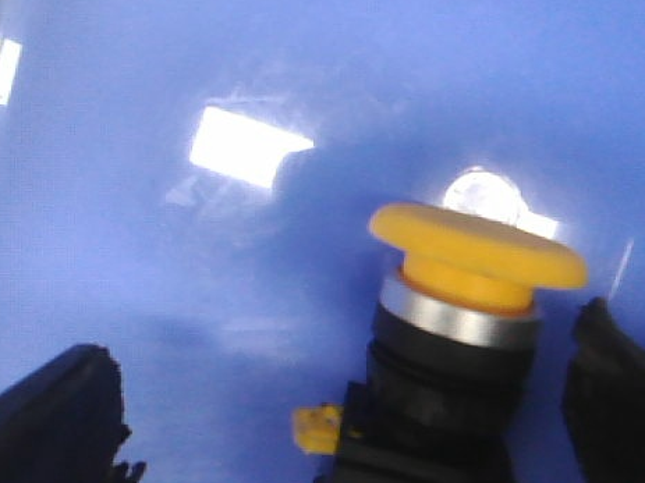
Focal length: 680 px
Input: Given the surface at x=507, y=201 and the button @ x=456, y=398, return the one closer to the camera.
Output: That would be the button @ x=456, y=398.
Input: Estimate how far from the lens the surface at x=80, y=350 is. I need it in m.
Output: 0.114 m from the camera.
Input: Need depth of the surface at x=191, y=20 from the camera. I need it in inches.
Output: It's 5.2 in away.
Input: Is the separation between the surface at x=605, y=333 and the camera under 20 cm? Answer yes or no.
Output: Yes.
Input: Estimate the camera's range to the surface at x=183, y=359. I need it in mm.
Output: I'd estimate 136 mm.
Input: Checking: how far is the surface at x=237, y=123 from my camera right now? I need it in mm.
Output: It's roughly 132 mm from the lens.
